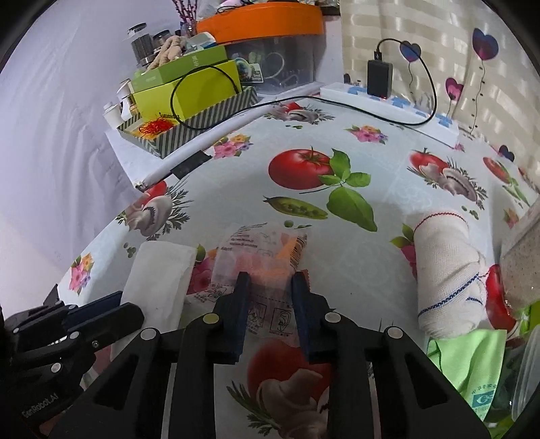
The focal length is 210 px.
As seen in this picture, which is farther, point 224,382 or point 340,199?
point 340,199

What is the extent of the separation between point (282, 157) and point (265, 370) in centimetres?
20.1

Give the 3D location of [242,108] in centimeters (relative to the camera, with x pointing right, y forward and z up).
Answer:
(-4.9, 34.0, 22.0)

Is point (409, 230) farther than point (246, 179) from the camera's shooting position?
No

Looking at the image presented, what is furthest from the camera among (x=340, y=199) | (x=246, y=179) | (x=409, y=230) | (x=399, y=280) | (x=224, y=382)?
(x=246, y=179)

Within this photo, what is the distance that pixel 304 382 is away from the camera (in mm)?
93

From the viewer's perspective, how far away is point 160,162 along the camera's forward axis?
27.4 cm

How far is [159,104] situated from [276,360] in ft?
1.443

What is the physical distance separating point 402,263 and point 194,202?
0.192 metres

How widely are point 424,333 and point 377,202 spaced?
4.52 inches

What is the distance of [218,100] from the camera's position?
1.087 ft

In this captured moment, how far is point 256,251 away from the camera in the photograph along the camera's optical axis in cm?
13.3

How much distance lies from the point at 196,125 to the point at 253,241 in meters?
0.253

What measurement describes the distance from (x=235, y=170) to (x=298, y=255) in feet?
0.428

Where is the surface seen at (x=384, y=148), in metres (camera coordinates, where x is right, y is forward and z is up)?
(0.140, 0.212, 0.095)

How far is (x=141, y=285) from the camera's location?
11.8 cm

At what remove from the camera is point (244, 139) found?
10.13 inches

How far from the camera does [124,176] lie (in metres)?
0.800

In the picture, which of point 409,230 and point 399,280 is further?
point 409,230

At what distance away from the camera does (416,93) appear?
0.281 m

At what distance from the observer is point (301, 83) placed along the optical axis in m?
0.417

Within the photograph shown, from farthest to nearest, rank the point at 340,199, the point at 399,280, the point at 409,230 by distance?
1. the point at 340,199
2. the point at 409,230
3. the point at 399,280

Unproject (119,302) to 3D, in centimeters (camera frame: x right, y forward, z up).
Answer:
(-10.4, 11.1, -5.3)
